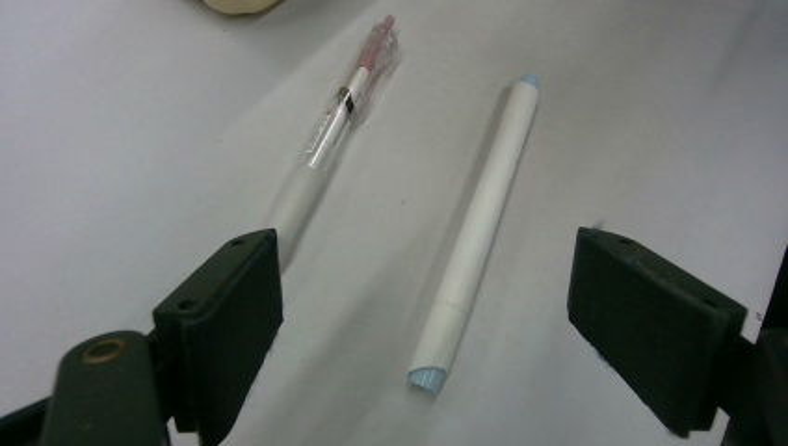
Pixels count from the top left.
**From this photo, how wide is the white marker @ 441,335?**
Probably around 13 mm.

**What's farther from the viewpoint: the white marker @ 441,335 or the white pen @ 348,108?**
the white pen

